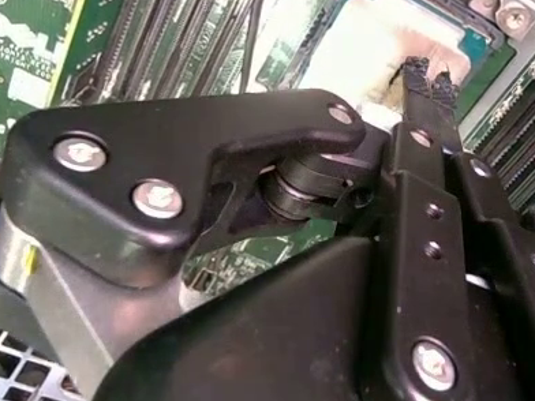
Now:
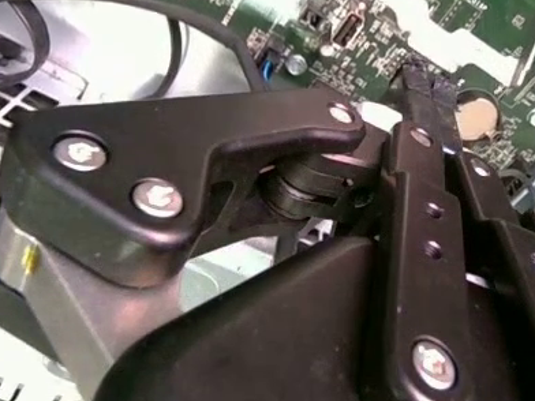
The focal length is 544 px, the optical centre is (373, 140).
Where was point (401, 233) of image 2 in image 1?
on the gripper
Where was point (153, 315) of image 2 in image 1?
on the gripper
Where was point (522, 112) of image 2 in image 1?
hidden
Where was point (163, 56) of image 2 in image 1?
hidden
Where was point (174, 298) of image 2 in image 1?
on the gripper
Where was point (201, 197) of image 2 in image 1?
on the gripper
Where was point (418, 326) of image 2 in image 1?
on the gripper
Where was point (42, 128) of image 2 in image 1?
on the gripper
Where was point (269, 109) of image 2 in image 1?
on the gripper
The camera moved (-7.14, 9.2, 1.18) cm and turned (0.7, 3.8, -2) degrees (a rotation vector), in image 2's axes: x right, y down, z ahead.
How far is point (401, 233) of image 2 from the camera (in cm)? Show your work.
Match in image 1: it moves with the camera, so can't triangulate
Estimated depth ~ 8.3 cm
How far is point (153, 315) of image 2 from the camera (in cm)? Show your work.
Match in image 1: it moves with the camera, so can't triangulate
Estimated depth ~ 6.8 cm
